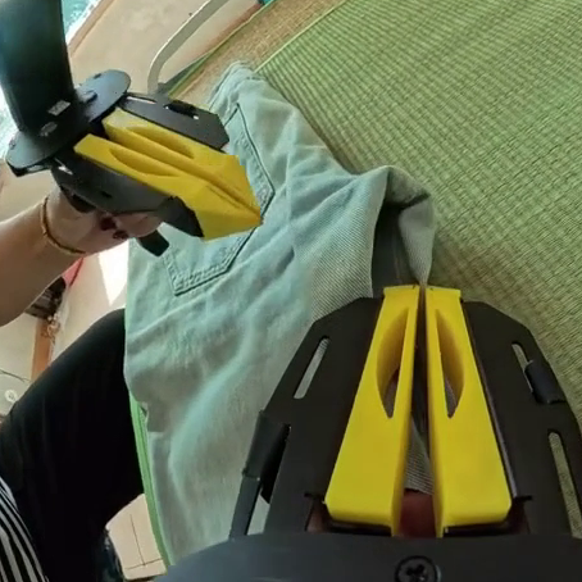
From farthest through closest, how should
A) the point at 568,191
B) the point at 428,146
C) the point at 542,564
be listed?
the point at 428,146 → the point at 568,191 → the point at 542,564

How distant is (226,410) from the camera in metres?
0.258

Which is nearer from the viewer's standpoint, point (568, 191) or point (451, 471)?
point (451, 471)

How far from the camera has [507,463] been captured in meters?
0.056

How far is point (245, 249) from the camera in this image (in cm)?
30.5

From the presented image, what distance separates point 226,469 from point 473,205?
0.801ft

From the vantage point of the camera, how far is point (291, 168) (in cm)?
27.4

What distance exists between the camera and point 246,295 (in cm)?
28.4

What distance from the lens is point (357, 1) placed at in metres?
0.391

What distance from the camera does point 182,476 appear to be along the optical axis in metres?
0.276

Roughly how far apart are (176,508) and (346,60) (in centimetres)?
45.4

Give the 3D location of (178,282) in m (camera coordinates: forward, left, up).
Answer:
(0.362, 0.112, 0.008)

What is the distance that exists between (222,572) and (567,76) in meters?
0.301

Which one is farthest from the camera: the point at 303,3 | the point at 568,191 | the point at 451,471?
the point at 303,3

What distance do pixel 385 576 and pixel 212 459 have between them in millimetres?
240

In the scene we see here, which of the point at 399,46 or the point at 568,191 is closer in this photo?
the point at 568,191

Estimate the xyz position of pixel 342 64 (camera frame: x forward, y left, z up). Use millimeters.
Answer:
(346, -40, 242)

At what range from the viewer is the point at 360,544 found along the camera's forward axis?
0.048m

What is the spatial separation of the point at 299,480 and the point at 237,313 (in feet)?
0.734

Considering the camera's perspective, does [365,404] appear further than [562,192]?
No

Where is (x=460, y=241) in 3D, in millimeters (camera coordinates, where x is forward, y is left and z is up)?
(192, -97, 30)

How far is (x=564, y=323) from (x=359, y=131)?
22.7 cm

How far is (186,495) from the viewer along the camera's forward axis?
0.269 m
